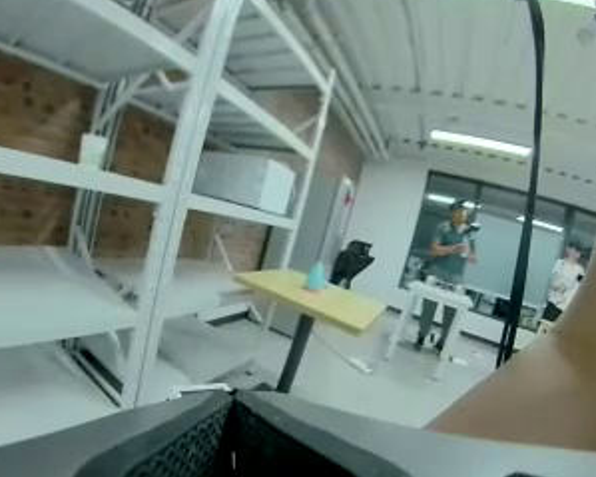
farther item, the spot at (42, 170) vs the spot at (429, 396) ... The spot at (429, 396)
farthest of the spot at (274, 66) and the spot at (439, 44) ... The spot at (439, 44)
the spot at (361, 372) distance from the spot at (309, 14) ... 2.71 m
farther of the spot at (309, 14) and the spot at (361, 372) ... The spot at (361, 372)
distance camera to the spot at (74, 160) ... 1.09 m
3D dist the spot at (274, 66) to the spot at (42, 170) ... 1.43 m
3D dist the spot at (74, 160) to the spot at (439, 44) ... 3.01 m
